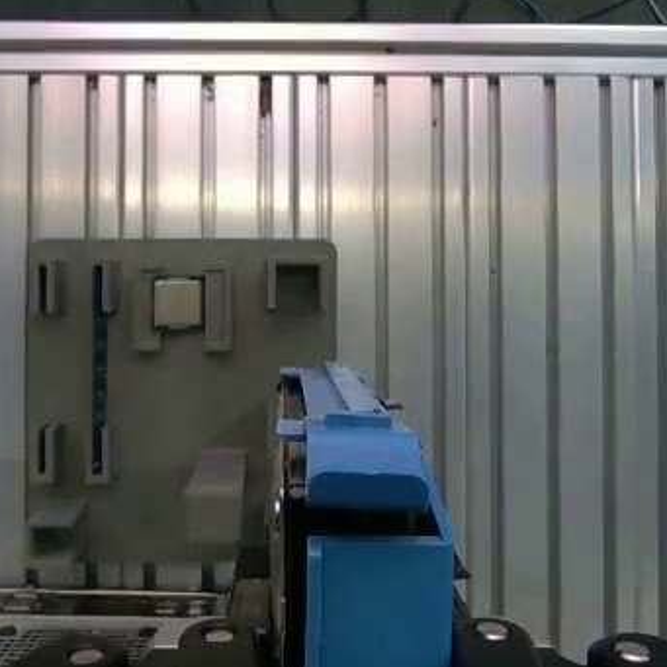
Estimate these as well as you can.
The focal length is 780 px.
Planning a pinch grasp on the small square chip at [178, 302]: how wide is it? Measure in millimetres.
I'd estimate 32 millimetres.
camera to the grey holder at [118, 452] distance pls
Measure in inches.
Somewhere near 20.6 inches.
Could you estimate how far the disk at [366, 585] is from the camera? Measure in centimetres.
11.0 centimetres, roughly.
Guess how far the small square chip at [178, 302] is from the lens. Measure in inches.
It's 20.4 inches away.
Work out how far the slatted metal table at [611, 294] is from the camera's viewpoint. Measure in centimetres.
Somewhere near 54.4 centimetres.
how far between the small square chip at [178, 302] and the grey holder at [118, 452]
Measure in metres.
0.110 metres or so.
